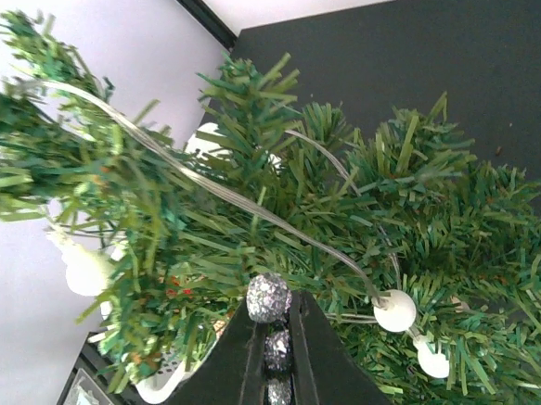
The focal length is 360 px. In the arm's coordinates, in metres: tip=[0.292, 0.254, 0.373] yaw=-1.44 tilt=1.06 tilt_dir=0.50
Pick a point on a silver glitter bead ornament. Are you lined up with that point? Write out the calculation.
Silver glitter bead ornament: at (268, 293)
Where the gripper would land if lowered vertically: (477, 360)
Gap right in the picture ≈ 0.013 m, after correcting for the viewing angle (in raw pixels, the point is left of the landing spot)
Gap up in the picture ≈ -0.001 m
Picture right, in the arm's axes = (cos(yaw), sin(yaw)) = (cos(-1.44), sin(-1.44)) = (0.130, -0.991)
Picture up, in the arm's axes = (-sin(yaw), cos(yaw)) = (0.991, 0.130)
Move = gap right · picture right + gap up · picture up = 0.013 · (0.130, -0.991) + (-0.001) · (0.991, 0.130) = (0.001, -0.013) m
Goal = tip + move = (0.292, 0.254) + (0.001, -0.013) = (0.293, 0.241) m
Distance to move = √(0.001² + (-0.013)²) = 0.013 m
Lined up (within 0.02 m)? 0.013 < 0.02, so yes
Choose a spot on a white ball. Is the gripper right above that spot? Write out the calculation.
White ball: at (398, 316)
Where the gripper would land if lowered vertically: (477, 360)
Gap right in the picture ≈ 0.015 m, after correcting for the viewing angle (in raw pixels, the point is left of the landing spot)
Gap up in the picture ≈ 0.004 m
Picture right, in the arm's axes = (cos(yaw), sin(yaw)) = (cos(-1.44), sin(-1.44)) = (0.130, -0.991)
Picture up, in the arm's axes = (-sin(yaw), cos(yaw)) = (0.991, 0.130)
Move = gap right · picture right + gap up · picture up = 0.015 · (0.130, -0.991) + 0.004 · (0.991, 0.130) = (0.006, -0.014) m
Goal = tip + move = (0.292, 0.254) + (0.006, -0.014) = (0.298, 0.240) m
Distance to move = √(0.006² + (-0.014)²) = 0.015 m
Lined up (within 0.02 m)? 0.015 < 0.02, so yes
